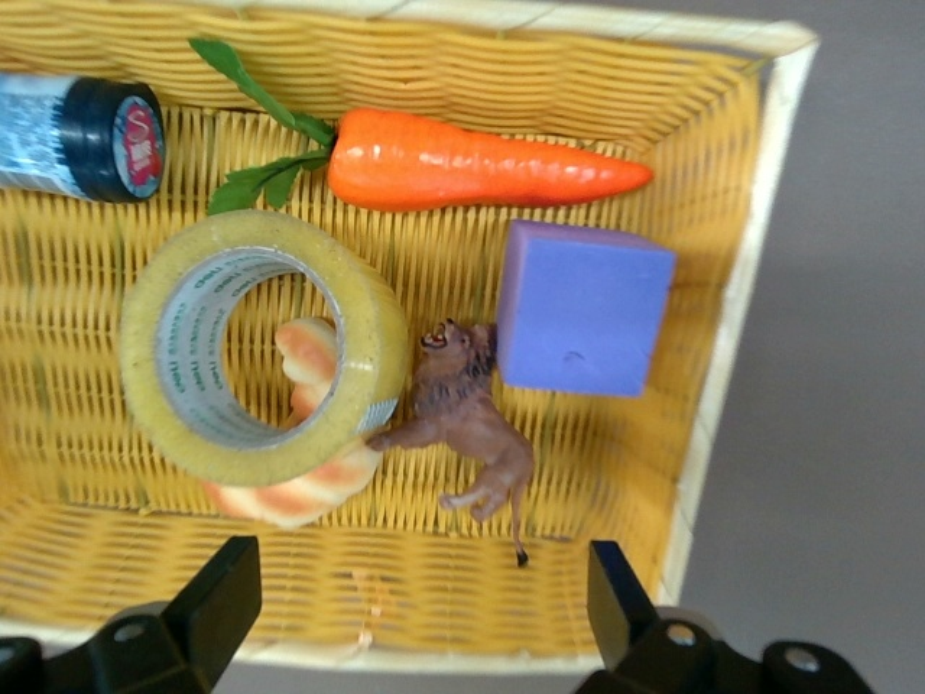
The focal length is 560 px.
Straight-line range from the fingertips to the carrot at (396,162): 15.3 cm.
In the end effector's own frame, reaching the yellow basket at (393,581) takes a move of 2.7 cm to the left, 8.2 cm down and 13.0 cm forward.
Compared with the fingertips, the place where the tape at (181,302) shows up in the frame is higher.
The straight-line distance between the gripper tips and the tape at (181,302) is 15.3 cm.
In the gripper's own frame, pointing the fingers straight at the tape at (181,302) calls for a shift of 10.9 cm to the left and 7.1 cm up.
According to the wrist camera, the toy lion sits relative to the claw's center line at 1.7 cm up.
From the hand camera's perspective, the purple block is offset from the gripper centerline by 7.7 cm up.
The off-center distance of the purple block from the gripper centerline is 5.8 cm to the right.
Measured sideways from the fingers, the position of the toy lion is 0.8 cm to the right.
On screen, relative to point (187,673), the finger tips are higher.
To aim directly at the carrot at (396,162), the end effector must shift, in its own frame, up.
